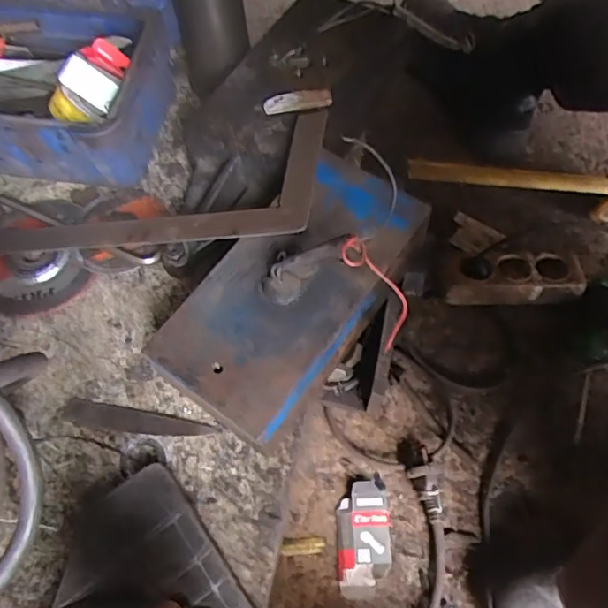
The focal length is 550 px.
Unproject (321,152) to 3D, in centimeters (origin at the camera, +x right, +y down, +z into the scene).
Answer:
(1.1, -9.3, 33.6)

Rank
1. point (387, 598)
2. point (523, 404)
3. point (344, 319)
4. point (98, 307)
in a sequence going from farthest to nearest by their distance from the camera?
point (523, 404)
point (387, 598)
point (98, 307)
point (344, 319)

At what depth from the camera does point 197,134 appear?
0.373m

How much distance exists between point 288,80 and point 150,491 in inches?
11.14

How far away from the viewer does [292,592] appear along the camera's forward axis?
547 mm

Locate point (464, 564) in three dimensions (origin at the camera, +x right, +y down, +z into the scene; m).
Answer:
(0.160, 0.260, 0.549)

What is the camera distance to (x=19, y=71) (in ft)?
1.324

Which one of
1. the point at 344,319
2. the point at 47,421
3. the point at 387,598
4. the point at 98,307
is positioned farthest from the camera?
the point at 387,598

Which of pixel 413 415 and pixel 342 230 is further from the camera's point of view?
pixel 413 415

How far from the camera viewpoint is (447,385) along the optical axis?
2.077 feet

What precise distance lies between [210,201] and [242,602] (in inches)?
9.25

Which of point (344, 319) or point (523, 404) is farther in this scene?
point (523, 404)

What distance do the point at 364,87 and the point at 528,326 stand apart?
15.08 inches

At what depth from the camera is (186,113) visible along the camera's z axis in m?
0.430

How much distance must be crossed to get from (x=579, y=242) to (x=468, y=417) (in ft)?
0.921

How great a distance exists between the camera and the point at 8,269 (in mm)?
363

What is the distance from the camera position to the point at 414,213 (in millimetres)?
316

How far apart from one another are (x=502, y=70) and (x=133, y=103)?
19.11 inches

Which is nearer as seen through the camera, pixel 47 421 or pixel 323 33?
pixel 47 421

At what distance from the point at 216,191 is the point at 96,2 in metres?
0.160

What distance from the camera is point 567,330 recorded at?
2.092 feet

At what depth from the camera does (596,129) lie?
0.781m

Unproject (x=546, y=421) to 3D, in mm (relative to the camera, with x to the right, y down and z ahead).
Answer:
(269, 130, 611)
